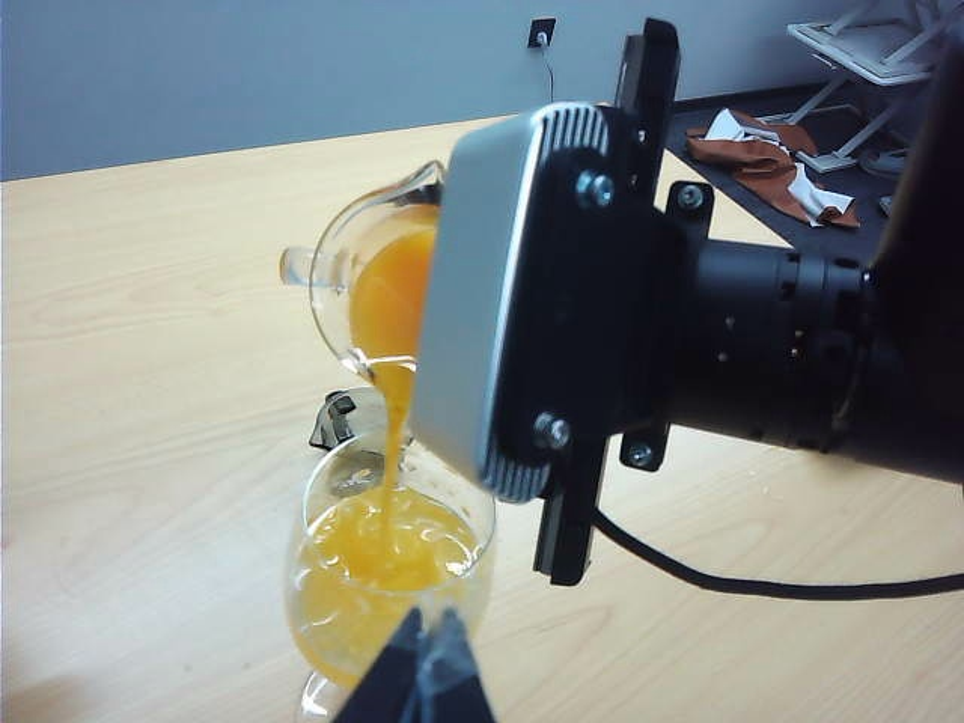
Work out how far the gripper fingertips are from the measuring cup at pixel [378, 270].
[1] 8.8 centimetres [2] 5.8 centimetres [3] 13.4 centimetres
-> 3
Work out how far the gripper fingertips are from the goblet at pixel [393, 559].
[1] 27.8 centimetres [2] 15.4 centimetres
-> 2
